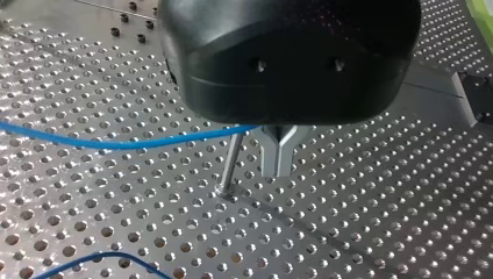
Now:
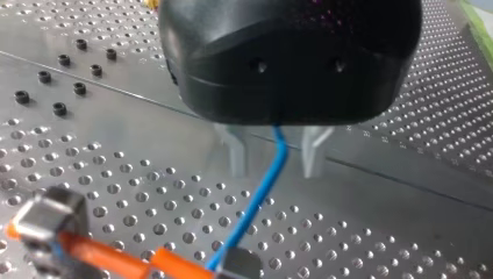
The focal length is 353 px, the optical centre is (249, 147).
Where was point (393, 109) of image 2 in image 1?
hidden
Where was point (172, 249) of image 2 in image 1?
hidden
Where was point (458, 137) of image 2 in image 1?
[427, 46]
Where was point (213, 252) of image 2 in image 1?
hidden
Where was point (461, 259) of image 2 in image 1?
[418, 120]
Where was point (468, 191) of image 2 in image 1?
[429, 81]
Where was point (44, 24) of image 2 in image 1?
out of view
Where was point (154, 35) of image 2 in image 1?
out of view
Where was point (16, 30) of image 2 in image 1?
out of view
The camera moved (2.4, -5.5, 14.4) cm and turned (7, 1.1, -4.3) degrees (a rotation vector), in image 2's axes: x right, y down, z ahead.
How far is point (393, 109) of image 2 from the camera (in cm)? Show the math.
Same point in image 1: hidden, so can't triangulate
Depth ≈ 41.7 cm
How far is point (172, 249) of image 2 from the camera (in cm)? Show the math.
Same point in image 1: hidden, so can't triangulate
Depth ≈ 23.2 cm
